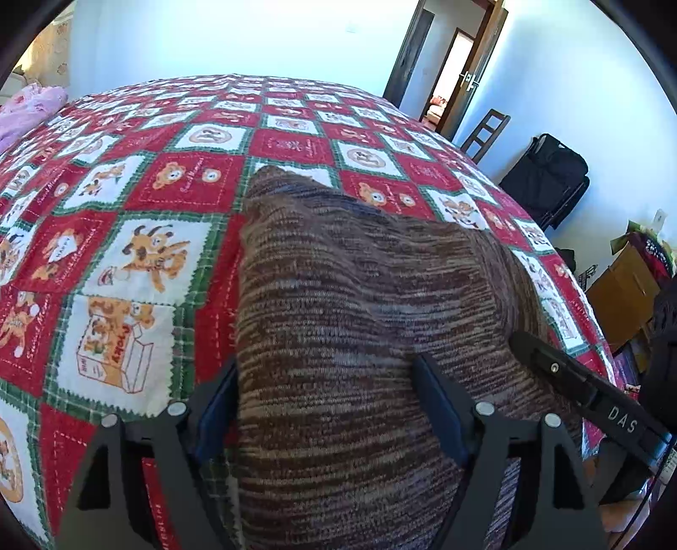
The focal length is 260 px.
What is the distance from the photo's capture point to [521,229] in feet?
0.949

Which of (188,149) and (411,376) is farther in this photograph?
(188,149)

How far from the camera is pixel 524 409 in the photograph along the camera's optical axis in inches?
4.25

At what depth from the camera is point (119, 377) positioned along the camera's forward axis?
3.14 inches

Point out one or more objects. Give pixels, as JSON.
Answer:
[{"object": "doorway", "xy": [453, 72]}, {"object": "black bag", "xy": [546, 178]}, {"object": "wooden chair", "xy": [487, 131]}, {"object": "wooden cabinet", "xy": [622, 288]}, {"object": "brown striped knit garment", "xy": [360, 296]}]

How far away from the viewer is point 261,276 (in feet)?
0.316

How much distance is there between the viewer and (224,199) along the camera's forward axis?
17.1 cm

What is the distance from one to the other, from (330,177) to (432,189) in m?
0.128

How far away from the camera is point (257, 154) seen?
0.742 feet

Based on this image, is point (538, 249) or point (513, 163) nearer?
point (538, 249)

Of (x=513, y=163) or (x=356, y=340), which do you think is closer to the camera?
(x=356, y=340)

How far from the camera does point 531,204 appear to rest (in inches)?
49.92

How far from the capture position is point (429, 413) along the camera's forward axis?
82 millimetres

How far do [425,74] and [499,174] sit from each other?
2.265m

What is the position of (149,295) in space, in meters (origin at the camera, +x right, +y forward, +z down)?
(-0.094, 0.110, 0.005)

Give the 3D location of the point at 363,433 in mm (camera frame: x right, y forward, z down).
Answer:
(11, 77, 50)

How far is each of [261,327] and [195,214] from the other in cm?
11.5

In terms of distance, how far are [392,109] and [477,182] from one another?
0.394 metres
